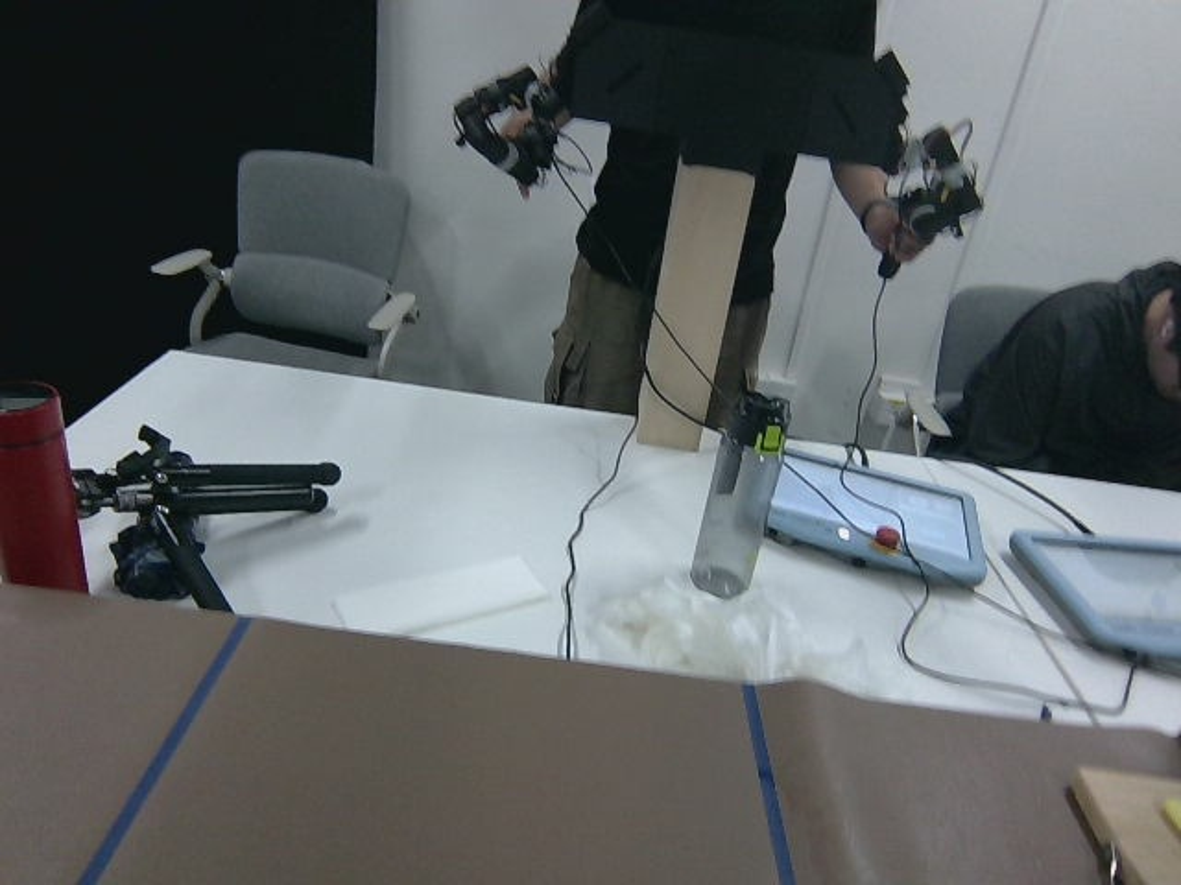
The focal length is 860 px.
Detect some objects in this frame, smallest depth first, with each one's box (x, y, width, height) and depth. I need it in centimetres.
1. wooden plank: [1072, 767, 109, 118]; 59.5 cm
2. red cylindrical bottle: [0, 382, 89, 210]; 69.6 cm
3. black tripod: [72, 426, 269, 186]; 80.1 cm
4. white paper sheet: [334, 557, 214, 79]; 87.5 cm
5. clear water bottle: [690, 391, 100, 208]; 92.3 cm
6. blue-framed tablet: [1009, 531, 172, 129]; 103.9 cm
7. blue-framed tablet: [768, 452, 219, 134]; 110.9 cm
8. wooden plank: [637, 164, 118, 286]; 111.6 cm
9. gray office chair: [934, 284, 114, 131]; 192.0 cm
10. gray office chair: [151, 149, 266, 229]; 215.4 cm

